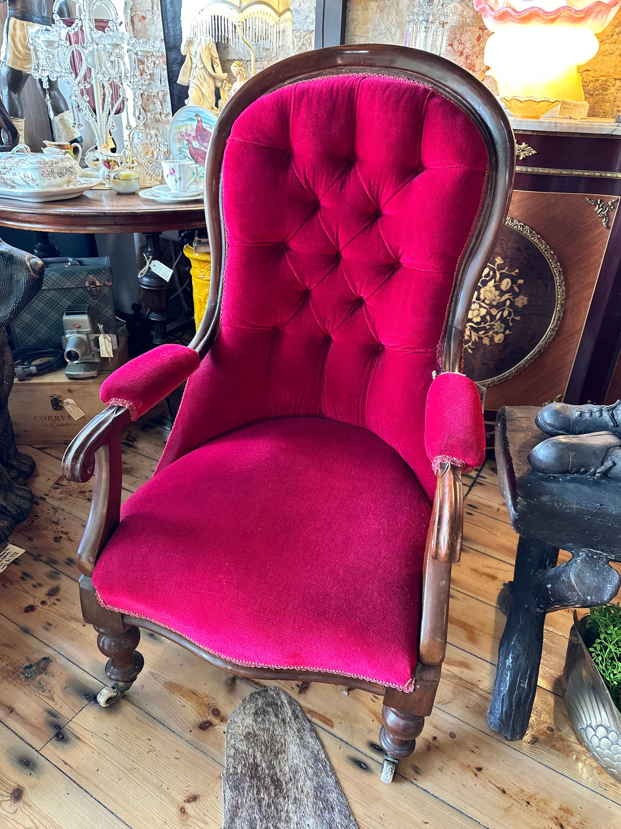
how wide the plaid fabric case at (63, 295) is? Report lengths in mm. around 356 mm
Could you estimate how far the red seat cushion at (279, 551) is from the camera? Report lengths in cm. around 122.8 cm
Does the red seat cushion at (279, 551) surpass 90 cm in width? no
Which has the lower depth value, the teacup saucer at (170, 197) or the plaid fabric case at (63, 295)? the teacup saucer
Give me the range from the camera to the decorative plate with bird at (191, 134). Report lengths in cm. around 201.3 cm
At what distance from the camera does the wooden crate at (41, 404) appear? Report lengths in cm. around 211.4 cm
